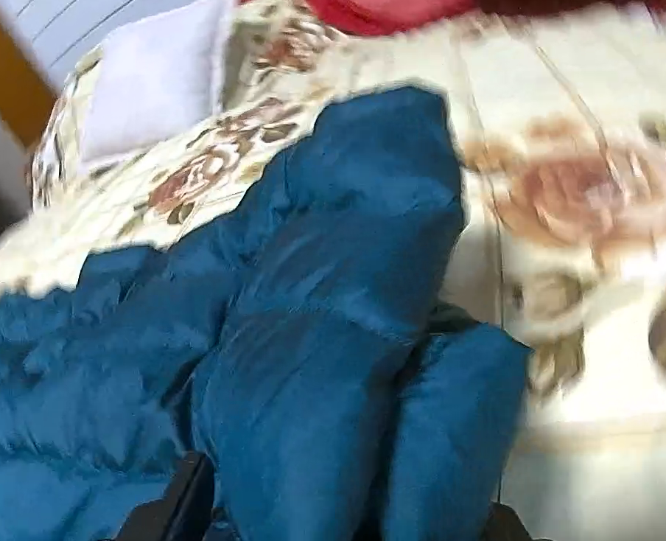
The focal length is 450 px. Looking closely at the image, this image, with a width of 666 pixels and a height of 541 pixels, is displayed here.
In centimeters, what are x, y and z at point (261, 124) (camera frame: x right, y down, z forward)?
(-10.9, -23.3, 68.8)

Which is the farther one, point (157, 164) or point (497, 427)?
point (157, 164)

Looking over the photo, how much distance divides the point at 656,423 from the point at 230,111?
832 mm

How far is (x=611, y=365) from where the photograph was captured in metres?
0.17

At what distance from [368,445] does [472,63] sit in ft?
2.01

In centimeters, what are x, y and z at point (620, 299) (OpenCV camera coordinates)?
(15.1, 0.9, 20.5)

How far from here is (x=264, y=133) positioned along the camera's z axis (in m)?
0.64

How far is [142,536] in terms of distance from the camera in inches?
2.76

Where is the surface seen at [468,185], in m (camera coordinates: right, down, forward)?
(0.106, -0.069, 0.344)

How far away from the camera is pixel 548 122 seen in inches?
15.01

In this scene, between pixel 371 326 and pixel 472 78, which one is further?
pixel 472 78

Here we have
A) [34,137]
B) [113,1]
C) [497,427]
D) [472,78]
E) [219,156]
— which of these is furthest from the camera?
[34,137]

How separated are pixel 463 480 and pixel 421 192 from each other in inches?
4.03

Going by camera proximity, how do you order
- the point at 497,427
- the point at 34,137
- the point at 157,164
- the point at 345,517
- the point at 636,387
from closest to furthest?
the point at 345,517, the point at 497,427, the point at 636,387, the point at 157,164, the point at 34,137

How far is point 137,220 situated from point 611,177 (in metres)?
0.56

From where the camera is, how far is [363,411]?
3.76 inches

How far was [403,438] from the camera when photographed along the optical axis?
0.320ft

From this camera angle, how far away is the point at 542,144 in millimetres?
355

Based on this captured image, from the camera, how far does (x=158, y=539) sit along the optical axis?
69 mm

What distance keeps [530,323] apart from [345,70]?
797mm

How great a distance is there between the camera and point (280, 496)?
0.281 feet

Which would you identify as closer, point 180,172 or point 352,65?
point 180,172

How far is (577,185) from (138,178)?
2.322 ft
